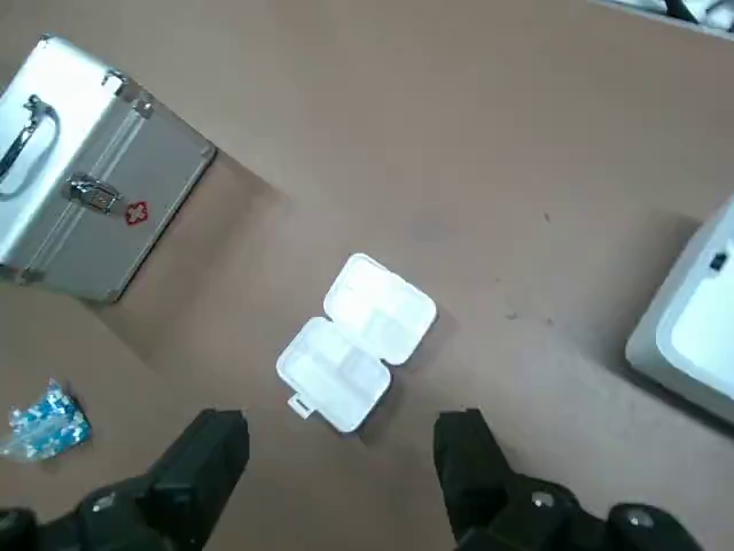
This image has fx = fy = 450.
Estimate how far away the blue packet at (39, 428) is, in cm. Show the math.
Physical size ~ 7.2 cm
Opposite edges: (23, 408), (59, 454)
Apparent size = sqrt((59 - 23)**2 + (454 - 408)**2) = 58 px
Depth = focal length * physical size / apparent size = 450 * 7.2 / 58 = 55.9 cm
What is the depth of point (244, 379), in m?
0.49
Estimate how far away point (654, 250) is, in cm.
39.4
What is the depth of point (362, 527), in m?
0.42
